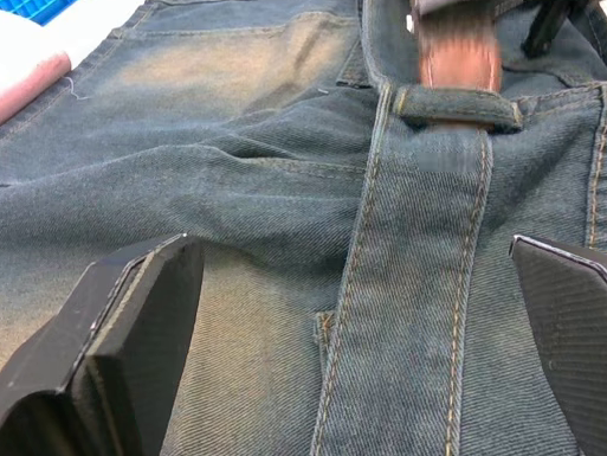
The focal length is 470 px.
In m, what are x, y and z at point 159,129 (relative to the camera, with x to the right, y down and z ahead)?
(-0.086, -0.058, 0.285)

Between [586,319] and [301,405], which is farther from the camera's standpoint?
[301,405]

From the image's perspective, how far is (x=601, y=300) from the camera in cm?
6.8

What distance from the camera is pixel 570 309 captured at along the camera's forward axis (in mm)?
77

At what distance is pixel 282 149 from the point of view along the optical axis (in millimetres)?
216

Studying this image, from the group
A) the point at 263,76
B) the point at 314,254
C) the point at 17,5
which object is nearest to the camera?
the point at 314,254

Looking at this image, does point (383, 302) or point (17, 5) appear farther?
point (17, 5)

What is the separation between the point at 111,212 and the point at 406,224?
12.4 centimetres

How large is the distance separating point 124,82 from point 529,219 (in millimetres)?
292

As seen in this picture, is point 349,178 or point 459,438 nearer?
point 459,438

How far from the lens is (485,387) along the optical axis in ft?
0.44

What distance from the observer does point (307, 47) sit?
0.32 metres

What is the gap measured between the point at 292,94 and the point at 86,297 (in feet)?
0.79

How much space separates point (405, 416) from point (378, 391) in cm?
1.0

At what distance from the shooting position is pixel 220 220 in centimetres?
18.4

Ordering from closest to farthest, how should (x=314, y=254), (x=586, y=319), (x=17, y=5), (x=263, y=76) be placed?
(x=586, y=319) → (x=314, y=254) → (x=263, y=76) → (x=17, y=5)

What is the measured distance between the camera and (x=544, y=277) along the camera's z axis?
86 millimetres

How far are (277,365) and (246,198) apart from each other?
66 millimetres

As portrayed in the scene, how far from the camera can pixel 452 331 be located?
0.479 ft

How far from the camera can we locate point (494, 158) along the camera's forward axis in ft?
0.55

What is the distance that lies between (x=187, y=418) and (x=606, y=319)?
131 mm

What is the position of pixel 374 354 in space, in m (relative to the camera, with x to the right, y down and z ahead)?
(0.022, 0.039, 0.143)

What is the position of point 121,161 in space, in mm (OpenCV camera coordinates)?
(-79, -29, 208)
